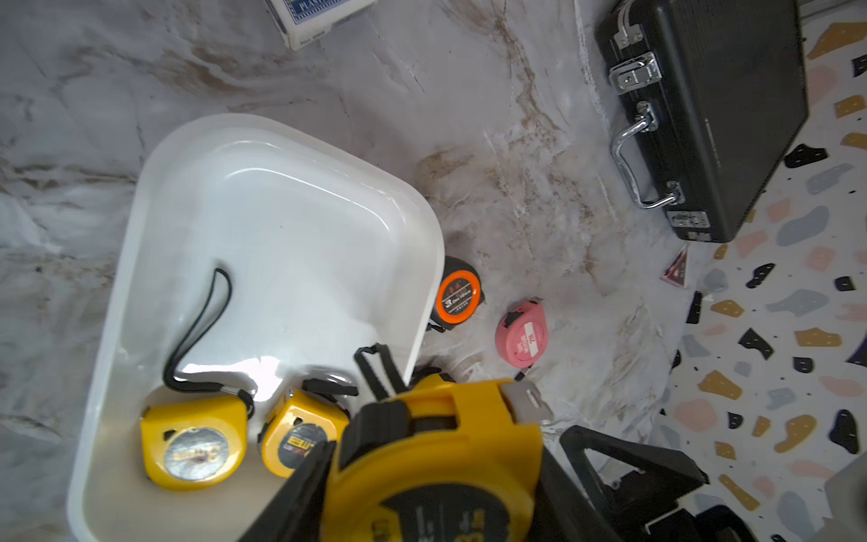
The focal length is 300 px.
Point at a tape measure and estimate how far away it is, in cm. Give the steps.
Location: (459, 294)
Opposite edges: (451, 328), (468, 263)
Span in the image = √((468 - 451)² + (328 - 263)²) = 67 px
Physical span ≈ 5.4 cm
Depth = focal length × physical span / span in the image = 300 × 5.4 / 67 = 24.2 cm
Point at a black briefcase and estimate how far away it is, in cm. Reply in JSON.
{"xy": [706, 63], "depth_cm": 28.0}
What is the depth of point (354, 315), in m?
0.257
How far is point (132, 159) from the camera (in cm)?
18.1
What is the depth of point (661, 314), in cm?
46.1
